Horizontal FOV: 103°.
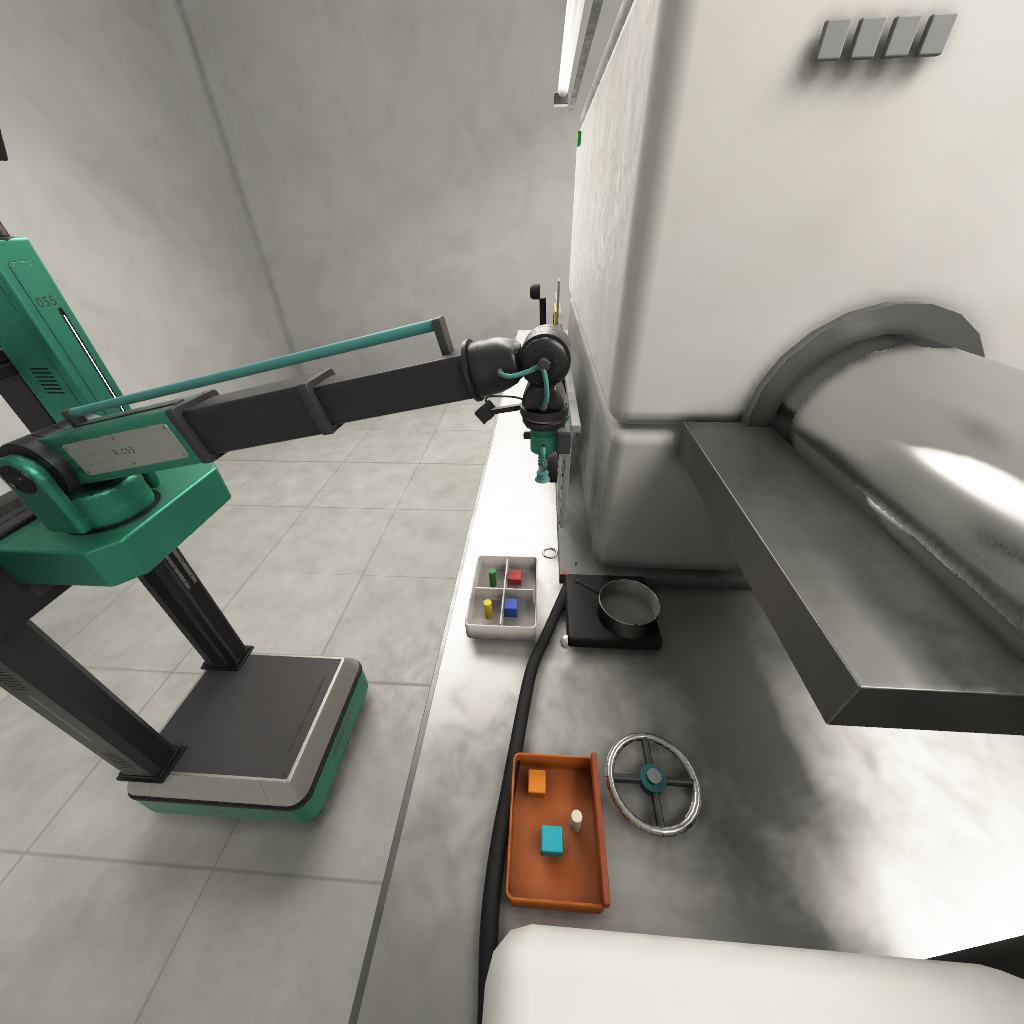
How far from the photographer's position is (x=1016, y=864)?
51.4 centimetres

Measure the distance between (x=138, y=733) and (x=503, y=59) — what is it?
476.2cm

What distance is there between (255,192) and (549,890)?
538.6 cm

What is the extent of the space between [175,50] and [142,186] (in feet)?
4.126

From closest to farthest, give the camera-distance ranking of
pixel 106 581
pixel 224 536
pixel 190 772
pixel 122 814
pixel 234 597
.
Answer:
1. pixel 106 581
2. pixel 190 772
3. pixel 122 814
4. pixel 234 597
5. pixel 224 536

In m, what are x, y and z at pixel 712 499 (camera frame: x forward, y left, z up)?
(0.583, -0.291, 0.018)

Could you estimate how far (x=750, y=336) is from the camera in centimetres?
62.4

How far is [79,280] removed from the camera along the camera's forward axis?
2498 millimetres

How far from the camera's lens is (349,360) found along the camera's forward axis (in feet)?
15.322

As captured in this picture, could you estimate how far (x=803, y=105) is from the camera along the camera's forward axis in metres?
0.473

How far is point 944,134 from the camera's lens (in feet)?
1.575

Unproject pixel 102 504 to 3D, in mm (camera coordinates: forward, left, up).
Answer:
(763, 778, 14)

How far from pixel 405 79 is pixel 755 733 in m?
4.859

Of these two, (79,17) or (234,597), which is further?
(79,17)

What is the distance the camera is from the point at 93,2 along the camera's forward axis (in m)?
2.538

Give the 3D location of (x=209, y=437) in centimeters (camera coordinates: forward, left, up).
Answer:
(64.3, 48.4, 11.9)

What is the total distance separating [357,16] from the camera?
10.147 feet

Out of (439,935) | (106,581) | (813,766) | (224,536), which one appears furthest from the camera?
(224,536)

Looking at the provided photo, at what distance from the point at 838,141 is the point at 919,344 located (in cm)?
27.7

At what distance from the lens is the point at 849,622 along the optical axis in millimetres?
361

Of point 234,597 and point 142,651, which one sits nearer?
point 142,651

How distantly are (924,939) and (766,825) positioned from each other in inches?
6.54

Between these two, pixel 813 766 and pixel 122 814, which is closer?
pixel 813 766
